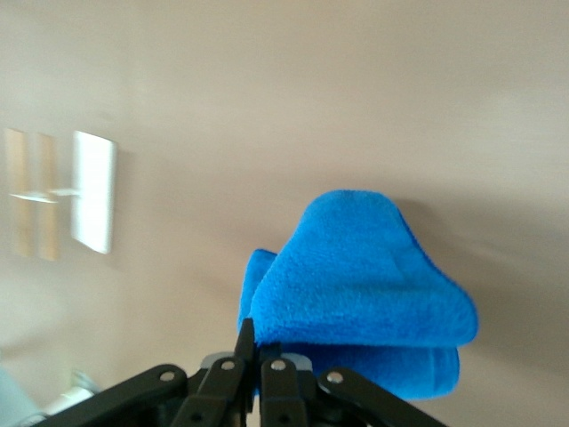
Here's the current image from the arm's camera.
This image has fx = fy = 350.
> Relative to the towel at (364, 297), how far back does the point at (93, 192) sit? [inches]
22.2in
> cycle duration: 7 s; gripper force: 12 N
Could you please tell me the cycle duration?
7 s
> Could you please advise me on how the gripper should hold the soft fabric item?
Pinch a fold firmly between the fingers.
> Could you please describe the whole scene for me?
A black gripper is at the bottom of the view, with a folded, fuzzy blue cloth at its tips. Behind it is a plain beige surface, with a blurry white panel and some light wood-coloured strips off to the left. A few other blurred, pale items are visible in the lower left corner.
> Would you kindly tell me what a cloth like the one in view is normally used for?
Wiping, cleaning or drying things.
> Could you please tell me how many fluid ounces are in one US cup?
There are 8 US fluid ounces in one US cup.
